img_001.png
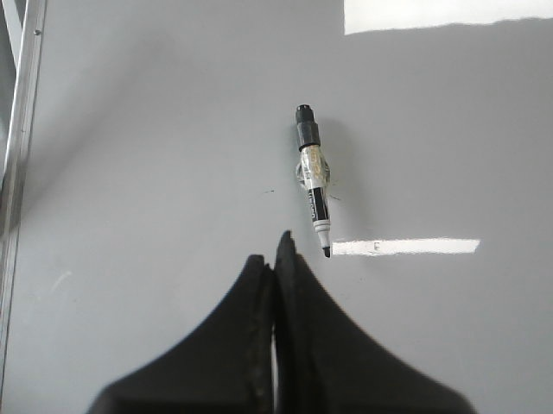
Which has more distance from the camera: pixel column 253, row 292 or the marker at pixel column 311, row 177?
The marker at pixel column 311, row 177, I'd say.

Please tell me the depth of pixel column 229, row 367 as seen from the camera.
I'd estimate 65 millimetres.

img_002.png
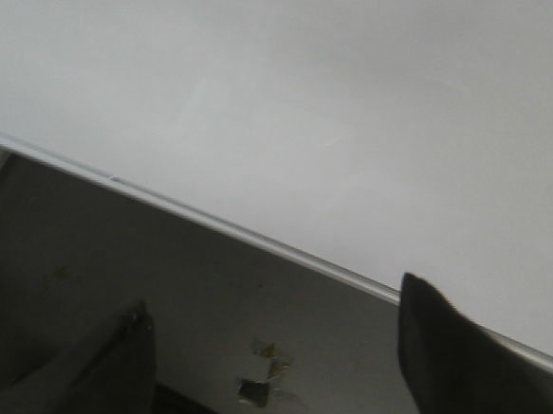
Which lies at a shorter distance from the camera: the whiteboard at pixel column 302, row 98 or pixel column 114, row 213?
The whiteboard at pixel column 302, row 98, by the look of it.

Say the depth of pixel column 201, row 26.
The depth is 334 millimetres.

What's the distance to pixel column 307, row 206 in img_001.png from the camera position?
About 380 millimetres.

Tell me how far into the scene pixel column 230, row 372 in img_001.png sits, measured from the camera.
Around 63 millimetres.

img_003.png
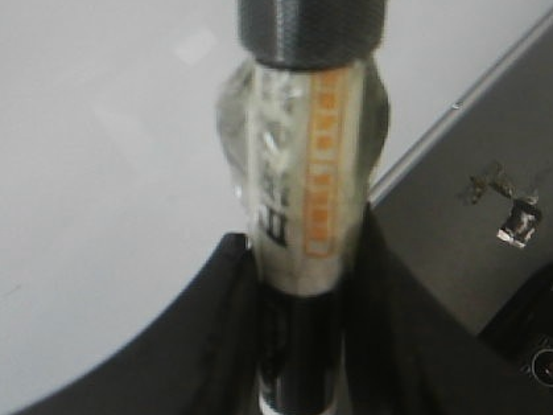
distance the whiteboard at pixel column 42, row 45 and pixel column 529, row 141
Somewhere around 1063 millimetres.

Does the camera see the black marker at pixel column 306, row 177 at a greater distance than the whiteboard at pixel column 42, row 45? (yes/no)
no

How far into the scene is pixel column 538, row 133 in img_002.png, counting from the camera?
The depth is 298 millimetres.

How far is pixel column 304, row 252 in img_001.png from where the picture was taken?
372 millimetres, roughly.

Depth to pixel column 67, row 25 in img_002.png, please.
Roughly 378 millimetres.

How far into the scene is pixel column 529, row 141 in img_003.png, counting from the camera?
I'd say 1165 millimetres.

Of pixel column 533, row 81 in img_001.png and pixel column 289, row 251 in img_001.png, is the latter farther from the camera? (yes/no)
no

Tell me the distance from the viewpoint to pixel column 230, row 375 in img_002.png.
1059 millimetres.

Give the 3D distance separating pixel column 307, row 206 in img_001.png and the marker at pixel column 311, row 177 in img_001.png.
Just about 33 millimetres.

